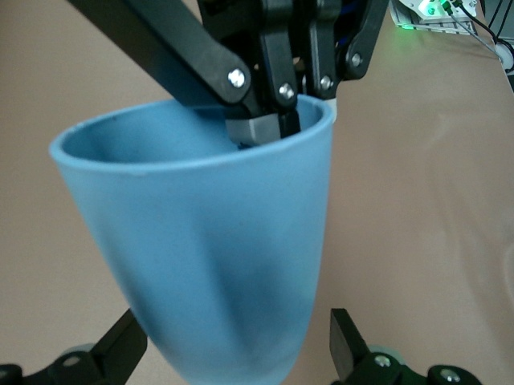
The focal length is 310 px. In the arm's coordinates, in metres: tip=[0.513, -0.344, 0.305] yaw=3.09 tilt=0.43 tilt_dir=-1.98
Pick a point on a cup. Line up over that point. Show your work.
Cup: pixel (217, 256)
Where the gripper would land: (239, 313)
Gap right in the picture ≈ -0.014 m
Gap up in the picture ≈ 0.018 m
Picture right, in the arm's axes = (cos(yaw), sin(yaw)) = (cos(3.09), sin(3.09)) = (-0.999, 0.052)
Picture up, in the arm's axes = (-sin(yaw), cos(yaw)) = (-0.052, -0.999)
Move = gap right * picture right + gap up * picture up = -0.014 * (-0.999, 0.052) + 0.018 * (-0.052, -0.999) = (0.013, -0.019) m
New position = tip + move = (0.513, -0.344) + (0.013, -0.019) = (0.526, -0.363) m
Length of the move = sqrt(0.013^2 + (-0.019)^2) = 0.023 m
Lined up to begin with (within 0.02 m)? 0.023 >= 0.02, so no
